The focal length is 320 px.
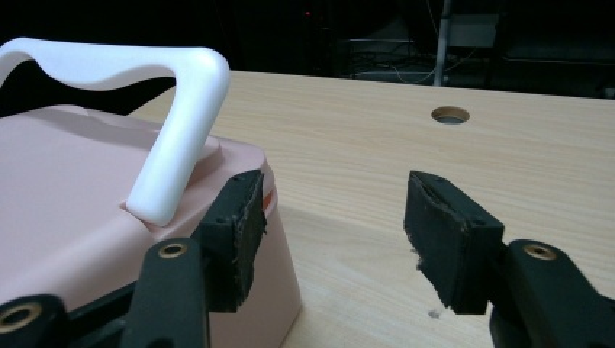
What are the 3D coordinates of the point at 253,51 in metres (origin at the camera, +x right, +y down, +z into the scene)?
(-0.309, -0.702, 1.809)

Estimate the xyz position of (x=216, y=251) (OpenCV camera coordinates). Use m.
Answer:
(-0.020, 0.017, 0.069)

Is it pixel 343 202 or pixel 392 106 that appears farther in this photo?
pixel 392 106

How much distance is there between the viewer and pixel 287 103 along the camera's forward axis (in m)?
0.532

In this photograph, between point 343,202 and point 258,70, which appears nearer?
point 343,202

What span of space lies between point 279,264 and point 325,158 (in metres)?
0.221

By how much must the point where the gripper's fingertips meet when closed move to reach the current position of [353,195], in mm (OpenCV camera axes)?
(42, 17, 235)

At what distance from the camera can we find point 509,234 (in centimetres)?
28.1

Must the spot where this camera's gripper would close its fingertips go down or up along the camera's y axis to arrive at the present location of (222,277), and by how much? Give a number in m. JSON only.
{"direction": "down", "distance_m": 0.017}

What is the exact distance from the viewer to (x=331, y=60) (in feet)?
6.234

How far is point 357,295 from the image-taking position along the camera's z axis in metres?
0.259

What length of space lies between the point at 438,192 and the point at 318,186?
0.279 m

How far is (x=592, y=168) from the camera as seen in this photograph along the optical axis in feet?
1.071

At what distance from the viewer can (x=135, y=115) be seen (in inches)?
23.04

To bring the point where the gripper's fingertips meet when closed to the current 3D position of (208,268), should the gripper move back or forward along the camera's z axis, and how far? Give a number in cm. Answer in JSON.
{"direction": "back", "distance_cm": 4.5}

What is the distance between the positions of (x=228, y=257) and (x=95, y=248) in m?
0.048

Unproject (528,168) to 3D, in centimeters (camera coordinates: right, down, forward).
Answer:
(24.0, -0.5, 33.9)

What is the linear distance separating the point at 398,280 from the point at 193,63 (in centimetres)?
22.4

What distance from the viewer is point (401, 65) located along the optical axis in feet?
6.643

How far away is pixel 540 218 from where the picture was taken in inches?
11.40

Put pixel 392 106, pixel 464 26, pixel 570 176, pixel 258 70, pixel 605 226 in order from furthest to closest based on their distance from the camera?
1. pixel 258 70
2. pixel 464 26
3. pixel 392 106
4. pixel 570 176
5. pixel 605 226

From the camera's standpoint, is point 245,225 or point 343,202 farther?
point 343,202

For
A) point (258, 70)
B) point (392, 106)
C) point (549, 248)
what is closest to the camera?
point (549, 248)

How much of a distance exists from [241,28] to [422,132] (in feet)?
5.265

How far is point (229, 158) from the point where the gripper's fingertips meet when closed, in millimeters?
79

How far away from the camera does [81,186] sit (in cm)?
12.4

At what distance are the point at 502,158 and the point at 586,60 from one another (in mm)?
931
